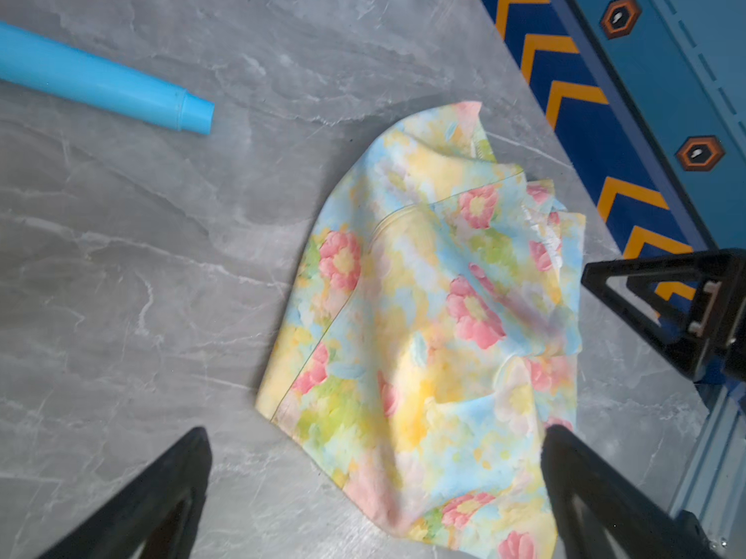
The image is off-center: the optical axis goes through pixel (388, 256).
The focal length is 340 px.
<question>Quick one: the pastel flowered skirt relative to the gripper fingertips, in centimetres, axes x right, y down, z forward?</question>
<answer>2.9, 3.4, 14.2</answer>
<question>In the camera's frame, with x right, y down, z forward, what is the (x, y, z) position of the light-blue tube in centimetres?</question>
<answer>-20.0, -11.1, 22.1</answer>
